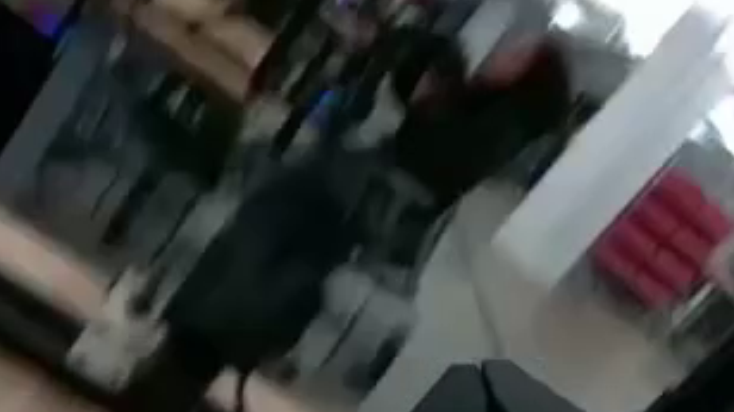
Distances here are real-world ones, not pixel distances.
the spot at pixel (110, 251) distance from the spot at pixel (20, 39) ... 0.7 m
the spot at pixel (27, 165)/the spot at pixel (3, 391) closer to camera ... the spot at pixel (3, 391)
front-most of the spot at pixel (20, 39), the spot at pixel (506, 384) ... the spot at pixel (506, 384)
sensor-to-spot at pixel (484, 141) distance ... 2.4 m
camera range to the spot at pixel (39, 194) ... 2.5 m
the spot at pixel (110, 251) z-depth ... 2.5 m
